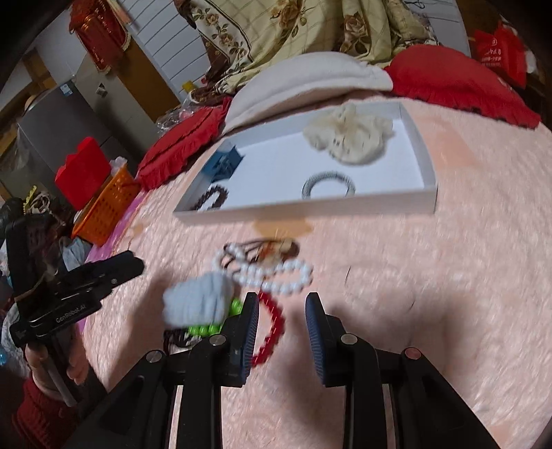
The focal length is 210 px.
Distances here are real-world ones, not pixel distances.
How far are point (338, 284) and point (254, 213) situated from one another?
12.2 centimetres

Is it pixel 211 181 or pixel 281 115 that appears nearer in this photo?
pixel 211 181

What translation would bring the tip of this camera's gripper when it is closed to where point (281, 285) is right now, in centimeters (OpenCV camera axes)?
(0.2, -0.1, 5.5)

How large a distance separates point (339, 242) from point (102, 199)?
0.723m

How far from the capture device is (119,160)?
22.54 inches

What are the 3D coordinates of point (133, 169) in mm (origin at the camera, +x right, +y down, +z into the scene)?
(-1079, -569, 1253)

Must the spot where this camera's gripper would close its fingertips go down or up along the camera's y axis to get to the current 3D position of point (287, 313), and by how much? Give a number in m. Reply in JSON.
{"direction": "down", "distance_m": 0.019}

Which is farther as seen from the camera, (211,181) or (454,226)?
(211,181)

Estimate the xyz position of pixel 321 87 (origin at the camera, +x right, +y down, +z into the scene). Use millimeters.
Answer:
(85, -307, 326)

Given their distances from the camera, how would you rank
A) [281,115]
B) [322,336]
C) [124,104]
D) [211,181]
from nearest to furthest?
[322,336] → [211,181] → [281,115] → [124,104]

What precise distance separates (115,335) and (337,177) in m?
0.404

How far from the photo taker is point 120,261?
20.0 centimetres

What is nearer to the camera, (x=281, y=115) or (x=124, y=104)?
(x=281, y=115)

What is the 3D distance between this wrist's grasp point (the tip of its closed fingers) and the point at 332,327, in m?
0.048

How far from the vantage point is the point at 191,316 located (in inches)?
6.68

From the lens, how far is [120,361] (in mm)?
214

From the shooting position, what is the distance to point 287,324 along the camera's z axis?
0.163 m

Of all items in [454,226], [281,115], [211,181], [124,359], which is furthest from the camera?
[281,115]

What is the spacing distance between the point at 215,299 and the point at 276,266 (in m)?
0.062

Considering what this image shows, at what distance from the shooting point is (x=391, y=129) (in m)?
0.226

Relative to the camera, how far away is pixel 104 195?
0.512 m

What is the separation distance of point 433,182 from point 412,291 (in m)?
0.098

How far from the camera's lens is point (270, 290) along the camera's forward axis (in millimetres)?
188

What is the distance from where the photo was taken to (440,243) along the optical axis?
0.140 metres

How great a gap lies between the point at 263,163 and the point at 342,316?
0.867 feet

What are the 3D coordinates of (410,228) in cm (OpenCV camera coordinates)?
(11.6, -1.5, 16.1)

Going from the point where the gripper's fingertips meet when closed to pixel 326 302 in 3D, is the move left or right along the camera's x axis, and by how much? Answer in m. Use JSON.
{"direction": "right", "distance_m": 0.037}
